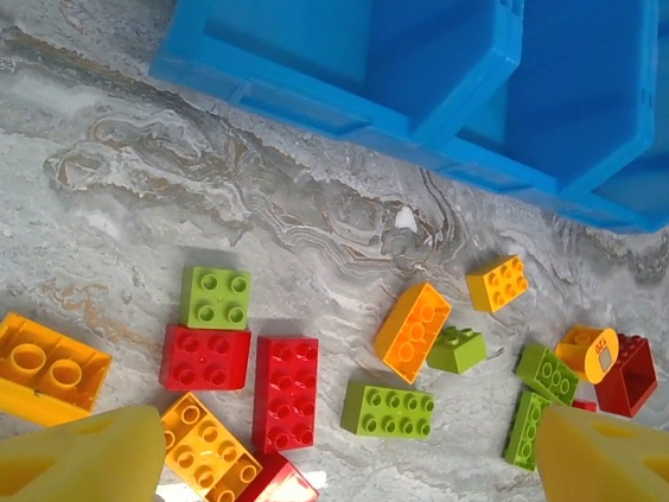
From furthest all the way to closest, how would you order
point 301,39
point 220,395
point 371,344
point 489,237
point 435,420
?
point 489,237, point 435,420, point 371,344, point 301,39, point 220,395

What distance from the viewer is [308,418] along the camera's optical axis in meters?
0.27

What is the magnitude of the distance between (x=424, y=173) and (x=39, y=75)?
0.814 feet

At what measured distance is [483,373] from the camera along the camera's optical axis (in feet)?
1.26

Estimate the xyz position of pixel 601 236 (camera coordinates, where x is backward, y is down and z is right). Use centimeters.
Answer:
(-49.3, -1.5, 28.8)

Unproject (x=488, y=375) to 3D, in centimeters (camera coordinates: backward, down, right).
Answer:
(-38.7, 10.5, 12.9)

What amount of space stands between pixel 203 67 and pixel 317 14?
0.12 meters

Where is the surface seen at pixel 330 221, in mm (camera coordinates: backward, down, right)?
(-308, -19, -3)

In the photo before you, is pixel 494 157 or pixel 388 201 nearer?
pixel 494 157

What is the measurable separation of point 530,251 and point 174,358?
1.074ft

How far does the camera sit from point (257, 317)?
278 millimetres

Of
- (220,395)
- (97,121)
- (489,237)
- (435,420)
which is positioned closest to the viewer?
(97,121)

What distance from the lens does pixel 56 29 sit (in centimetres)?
22.7

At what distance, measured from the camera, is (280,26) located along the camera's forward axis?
11.39 inches

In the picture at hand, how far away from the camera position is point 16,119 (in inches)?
8.53

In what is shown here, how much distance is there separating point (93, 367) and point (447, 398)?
0.26 meters

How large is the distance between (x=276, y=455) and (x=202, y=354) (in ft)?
0.24

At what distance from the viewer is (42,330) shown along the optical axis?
0.673ft

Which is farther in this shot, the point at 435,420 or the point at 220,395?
the point at 435,420

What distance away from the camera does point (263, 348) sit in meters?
0.27

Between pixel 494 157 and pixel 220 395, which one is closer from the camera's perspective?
pixel 220 395

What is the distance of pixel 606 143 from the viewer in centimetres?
32.6

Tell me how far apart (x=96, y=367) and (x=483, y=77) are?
24.0 centimetres
